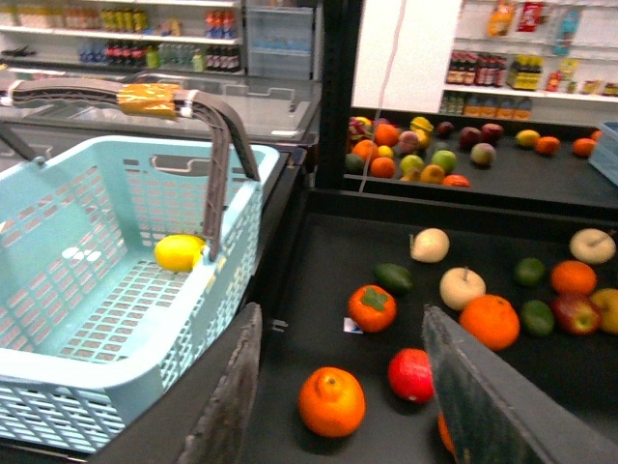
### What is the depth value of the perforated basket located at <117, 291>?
563 mm, roughly.

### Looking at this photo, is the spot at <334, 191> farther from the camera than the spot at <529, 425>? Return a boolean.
true

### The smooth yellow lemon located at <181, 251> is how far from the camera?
Looks like 562 mm.

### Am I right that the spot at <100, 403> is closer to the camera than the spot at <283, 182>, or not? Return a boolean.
true

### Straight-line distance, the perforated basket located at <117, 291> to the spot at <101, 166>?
It comes to 183 mm.

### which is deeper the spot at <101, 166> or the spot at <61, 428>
It would be the spot at <101, 166>.

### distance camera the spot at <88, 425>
The depth is 305 mm.

